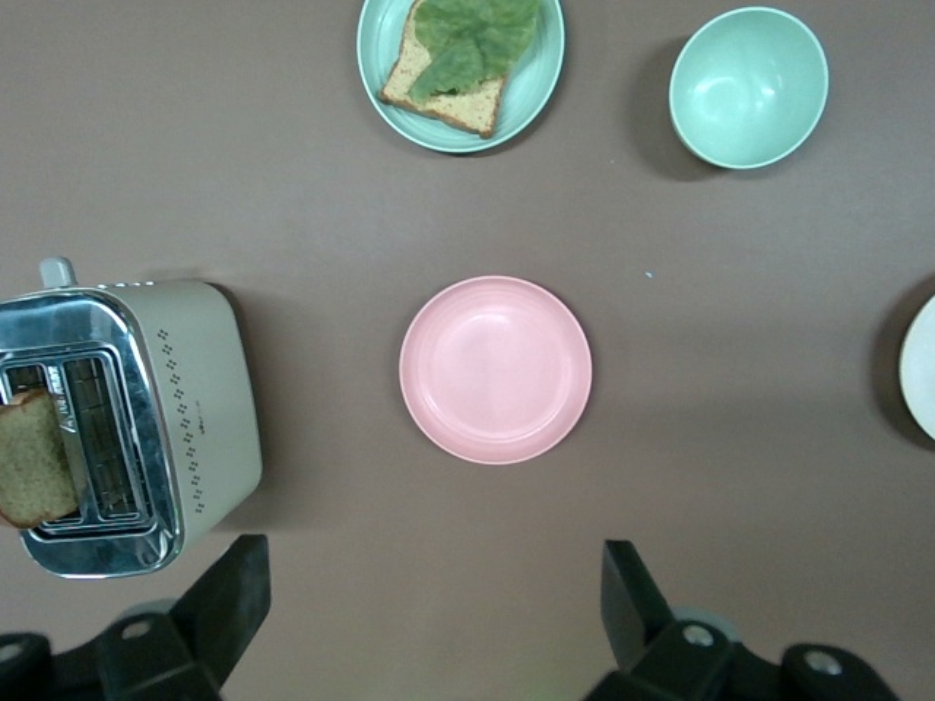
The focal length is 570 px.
Operator: Drag the toaster horizontally toward the nearest side edge of the frame. Which of its sides is at the back, left or right?
a: right b: left
Robot: a
Operator: After a left-right mirror of this image, would the toaster sit in the right or left half?
a: left b: right
Robot: b
